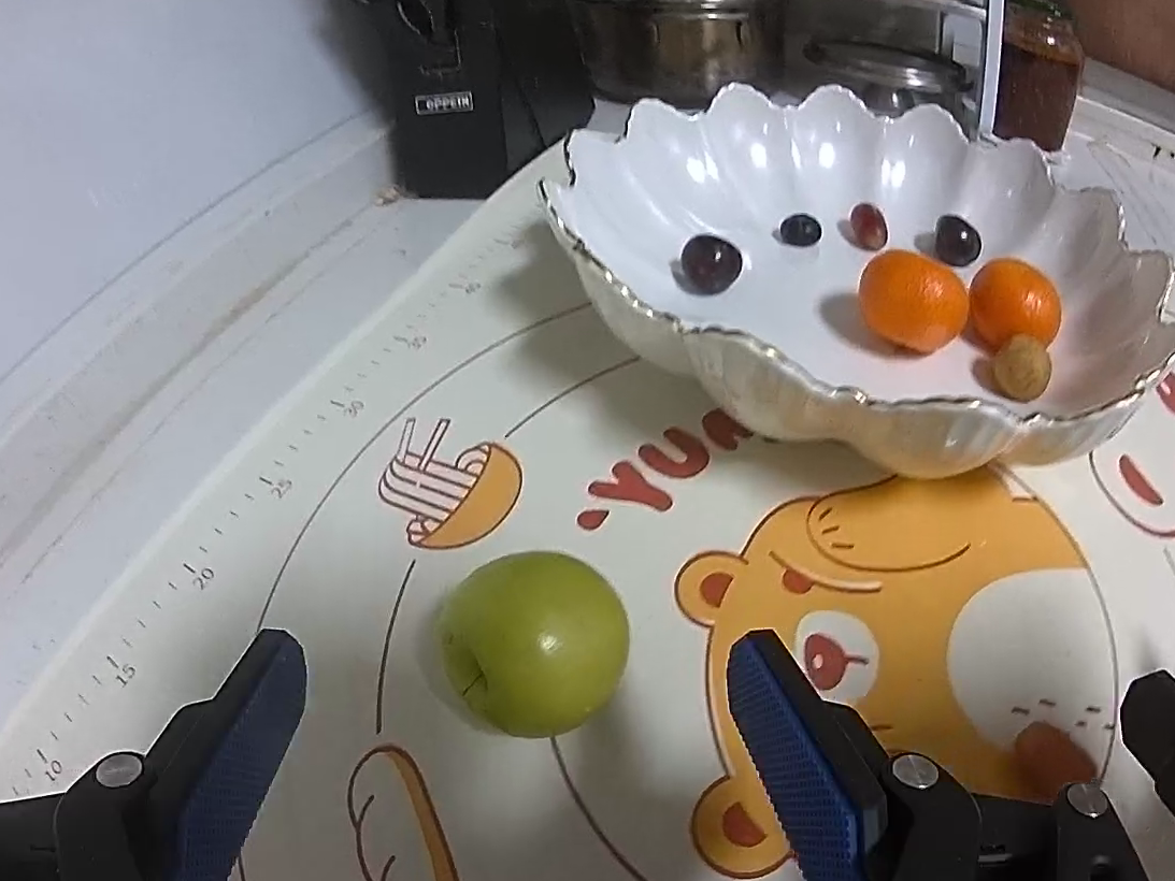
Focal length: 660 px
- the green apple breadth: 1.9 inches
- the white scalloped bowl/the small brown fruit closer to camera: the white scalloped bowl
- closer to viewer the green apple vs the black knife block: the green apple
